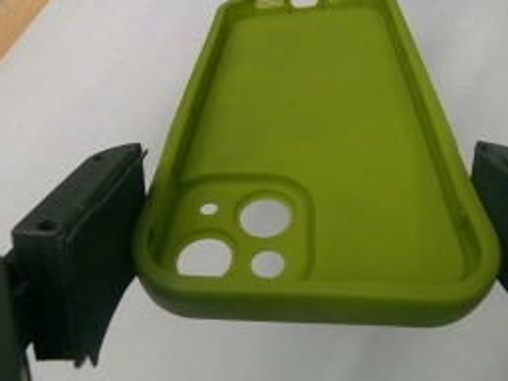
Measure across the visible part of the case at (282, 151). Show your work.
Real size: about 6.7 cm
Edge pixels: (164, 147), (458, 157)
Apparent size = sqrt((458 - 164)^2 + (157 - 147)^2) = 294 px
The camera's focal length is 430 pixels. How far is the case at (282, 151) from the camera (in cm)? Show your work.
Depth = focal length * real size / apparent size = 430 * 6.7 / 294 = 9.8 cm
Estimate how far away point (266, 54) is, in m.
0.166
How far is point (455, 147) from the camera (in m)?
0.095
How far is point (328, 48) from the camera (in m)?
0.165
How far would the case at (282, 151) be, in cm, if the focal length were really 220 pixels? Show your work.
Depth = focal length * real size / apparent size = 220 * 6.7 / 294 = 5.0 cm
